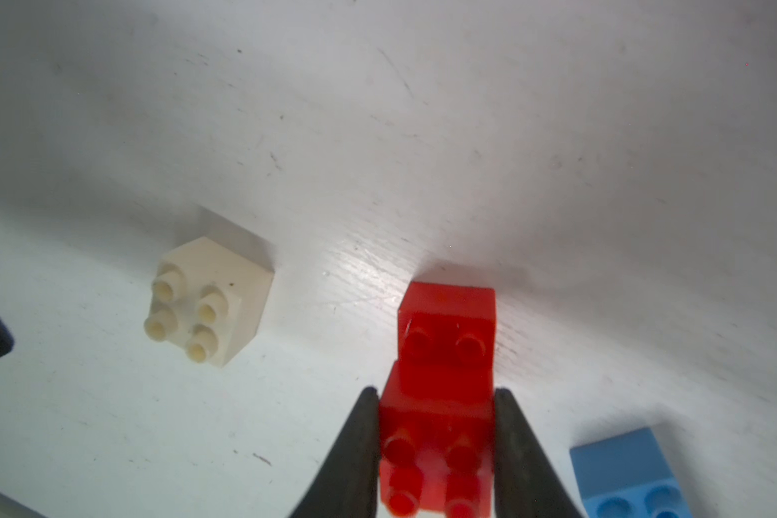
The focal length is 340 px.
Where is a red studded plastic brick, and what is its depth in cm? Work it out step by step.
Location: (434, 463)
Edge pixels: (381, 399), (493, 400)
Apparent span = √((493 − 381)² + (400 − 399)²) = 112 px
True span ≈ 2.8 cm
Distance from the camera = focal length × true span ÷ apparent span = 340 × 2.8 ÷ 112 = 8.5 cm
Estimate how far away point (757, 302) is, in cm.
11.0
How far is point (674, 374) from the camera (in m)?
0.121
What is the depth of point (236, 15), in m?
0.103
